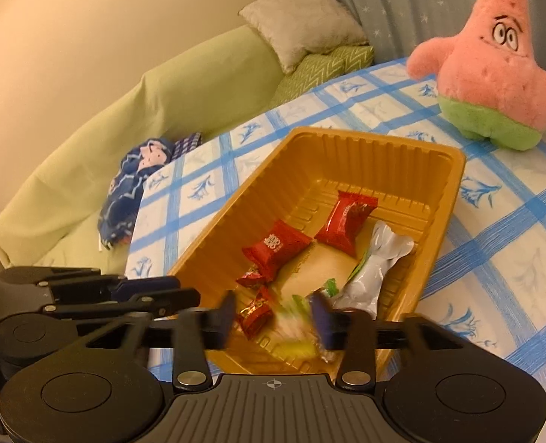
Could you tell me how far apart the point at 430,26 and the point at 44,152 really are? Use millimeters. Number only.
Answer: 2016
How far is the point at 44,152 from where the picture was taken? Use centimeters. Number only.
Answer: 127.0
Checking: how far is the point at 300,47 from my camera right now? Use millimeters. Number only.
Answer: 981
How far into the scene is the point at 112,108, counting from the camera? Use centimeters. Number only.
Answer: 117.0
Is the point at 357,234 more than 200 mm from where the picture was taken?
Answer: yes
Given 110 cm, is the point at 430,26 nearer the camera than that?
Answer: yes
